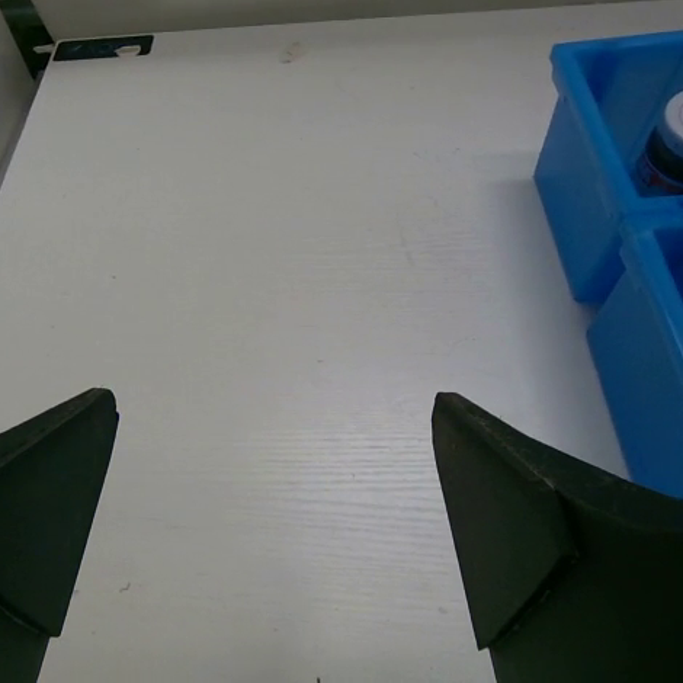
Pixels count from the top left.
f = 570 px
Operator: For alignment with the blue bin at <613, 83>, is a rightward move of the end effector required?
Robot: yes
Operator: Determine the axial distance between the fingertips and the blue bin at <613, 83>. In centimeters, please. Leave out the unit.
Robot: 31.2
